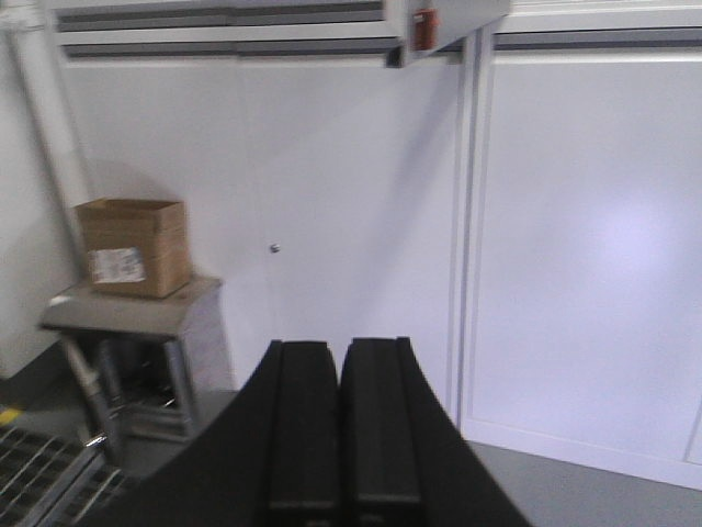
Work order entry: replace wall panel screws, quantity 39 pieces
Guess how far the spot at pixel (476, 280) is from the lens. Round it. 1.1 m
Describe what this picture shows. A dark two-fingered gripper points into a room with white wall panels, where a brown box rests on a small grey stand at the left.
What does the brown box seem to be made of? Cardboard
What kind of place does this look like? An indoor room with pale panelled walls
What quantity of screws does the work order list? 39 pieces
